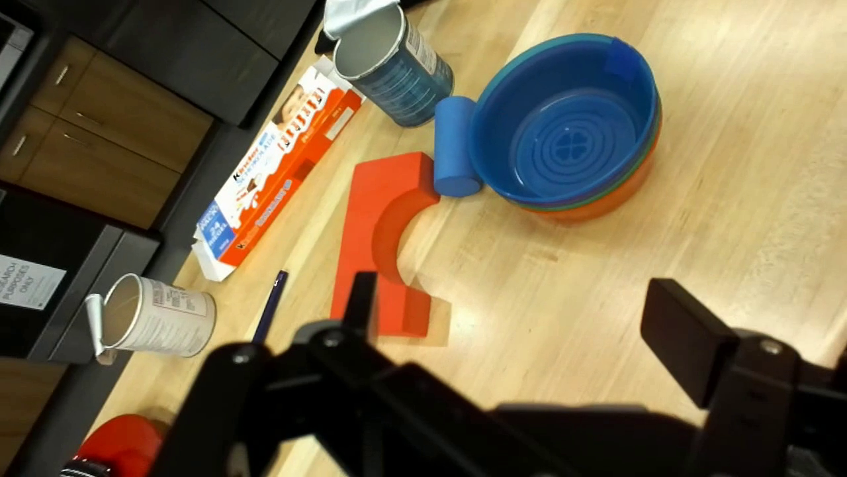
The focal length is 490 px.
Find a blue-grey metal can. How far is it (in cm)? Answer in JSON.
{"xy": [411, 82], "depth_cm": 41.8}
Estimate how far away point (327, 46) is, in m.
0.602
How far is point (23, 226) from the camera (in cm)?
223.4
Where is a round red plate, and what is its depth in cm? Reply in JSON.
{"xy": [119, 441], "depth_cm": 57.3}
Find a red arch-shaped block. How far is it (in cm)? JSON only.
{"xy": [363, 218], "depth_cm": 43.7}
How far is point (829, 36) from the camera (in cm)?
30.1
